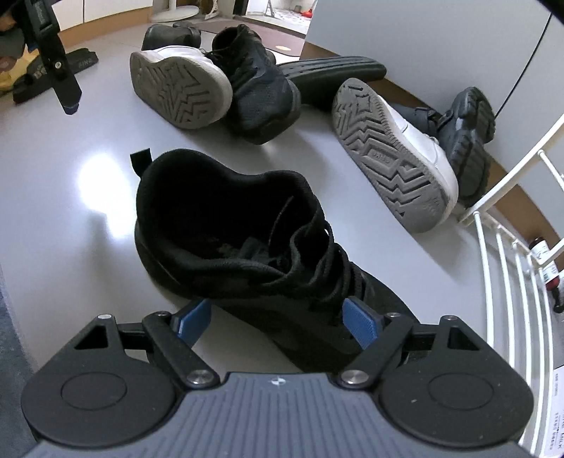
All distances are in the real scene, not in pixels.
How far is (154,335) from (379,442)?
0.071 meters

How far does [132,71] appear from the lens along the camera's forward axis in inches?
14.26

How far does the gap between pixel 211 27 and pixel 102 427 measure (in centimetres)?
122.1

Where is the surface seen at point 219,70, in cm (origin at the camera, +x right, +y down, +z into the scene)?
(-7.9, -22.1, 28.5)

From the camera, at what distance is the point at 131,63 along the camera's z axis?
13.97 inches

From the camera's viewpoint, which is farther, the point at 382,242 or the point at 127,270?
the point at 382,242

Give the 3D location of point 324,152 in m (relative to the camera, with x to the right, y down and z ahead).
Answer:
(0.071, -0.138, 0.396)

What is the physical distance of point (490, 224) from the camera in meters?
0.364

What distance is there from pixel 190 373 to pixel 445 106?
63.1cm

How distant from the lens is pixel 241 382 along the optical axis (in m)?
0.054

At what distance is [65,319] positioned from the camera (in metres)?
0.173

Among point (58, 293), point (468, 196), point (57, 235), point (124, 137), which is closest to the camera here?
point (58, 293)

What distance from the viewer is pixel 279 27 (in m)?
0.943

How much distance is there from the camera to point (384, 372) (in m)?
0.058

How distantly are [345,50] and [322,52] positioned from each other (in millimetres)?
66

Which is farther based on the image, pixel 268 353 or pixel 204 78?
pixel 204 78

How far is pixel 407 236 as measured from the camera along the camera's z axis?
0.335m

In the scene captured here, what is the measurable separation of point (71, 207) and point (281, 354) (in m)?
0.286

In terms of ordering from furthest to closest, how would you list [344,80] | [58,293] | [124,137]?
[344,80] → [124,137] → [58,293]

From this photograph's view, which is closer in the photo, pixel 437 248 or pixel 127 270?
pixel 127 270

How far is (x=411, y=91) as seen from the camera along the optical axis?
1.526ft

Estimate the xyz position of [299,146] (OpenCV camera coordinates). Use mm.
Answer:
(31, -146, 390)

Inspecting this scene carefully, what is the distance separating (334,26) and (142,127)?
492 mm
